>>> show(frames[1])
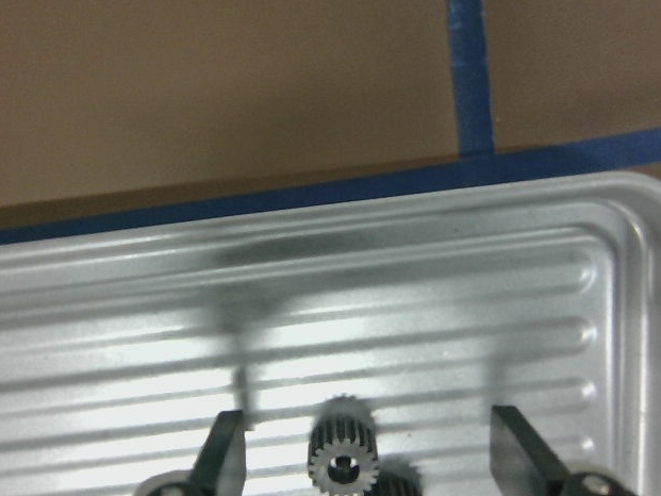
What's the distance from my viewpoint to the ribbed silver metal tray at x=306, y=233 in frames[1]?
roughly 140 mm
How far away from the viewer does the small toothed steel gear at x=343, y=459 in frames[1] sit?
roughly 150 mm
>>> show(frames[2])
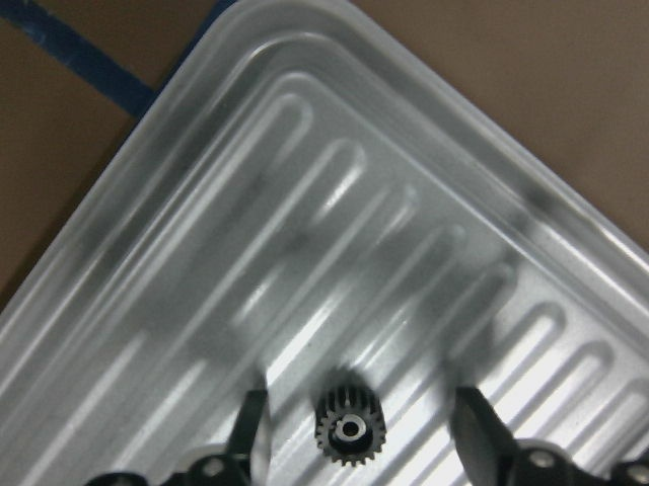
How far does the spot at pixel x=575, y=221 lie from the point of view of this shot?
roughly 136 mm
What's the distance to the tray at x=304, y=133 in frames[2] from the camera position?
roughly 138 mm
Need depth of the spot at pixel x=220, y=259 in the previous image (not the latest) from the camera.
roughly 141 mm
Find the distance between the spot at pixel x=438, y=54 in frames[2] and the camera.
roughly 135 mm
